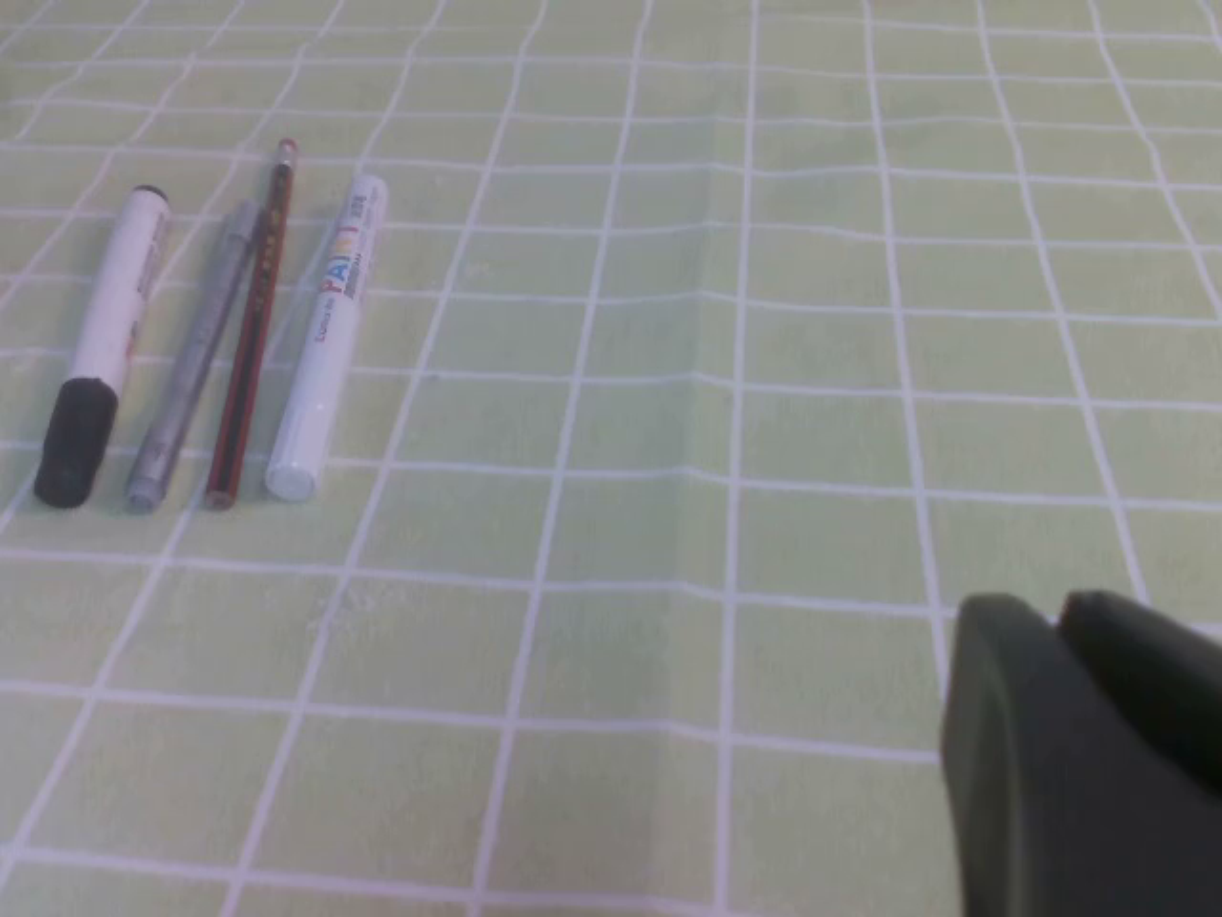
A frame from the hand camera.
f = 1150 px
From this photo, how wide is the black cap near (x=86, y=402) in millimetres? Digits only. -> 16
How far would I have to move to get from the red-brown pencil near (x=249, y=358) to the grey pen near (x=163, y=440) in a straight line in millimetres? Digits only. -> 42
What's the straight distance from the white paint pen near (x=298, y=453) over to the black cap near (x=86, y=402) in millimetres? Digits only. -> 65
